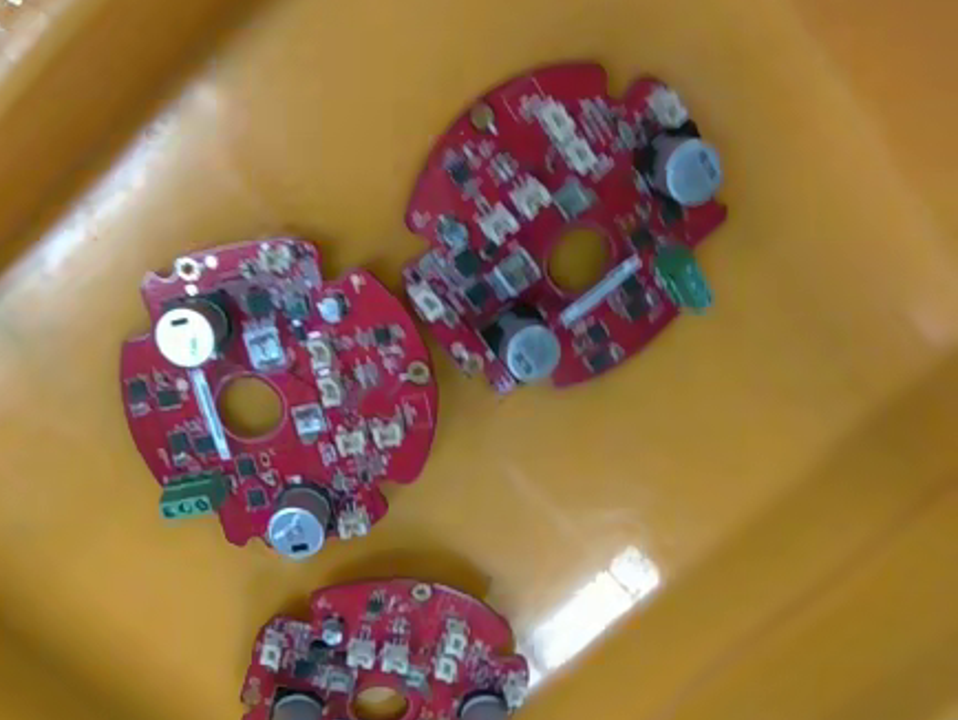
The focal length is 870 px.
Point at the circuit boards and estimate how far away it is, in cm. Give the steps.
Location: (279, 392)
Edges: (238, 246), (324, 548)
Size in the image = √((324 − 238)² + (548 − 246)²) = 314 px
Physical size ≈ 8.7 cm
Depth = focal length × physical size / size in the image = 870 × 8.7 / 314 = 24.1 cm
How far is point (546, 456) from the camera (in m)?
0.274
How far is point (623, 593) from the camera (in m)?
0.296
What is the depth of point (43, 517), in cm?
26.3
